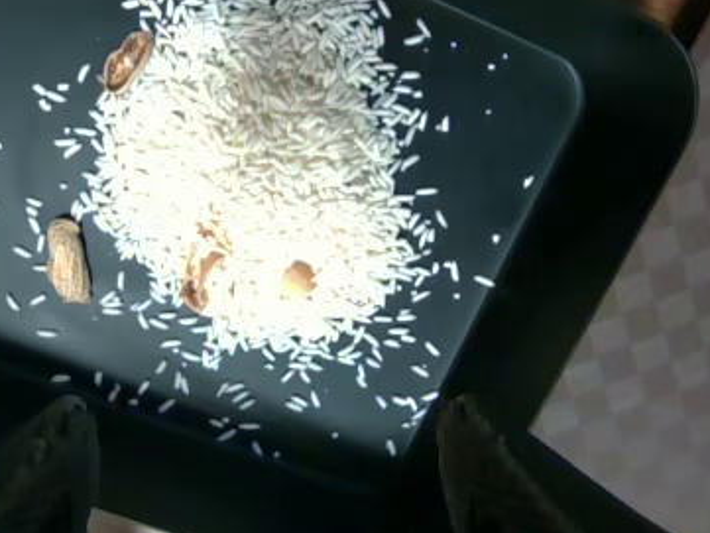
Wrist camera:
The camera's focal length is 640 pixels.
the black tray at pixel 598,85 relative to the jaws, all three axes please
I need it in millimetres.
Move the gripper 105 mm right, 18 mm up and 124 mm forward.
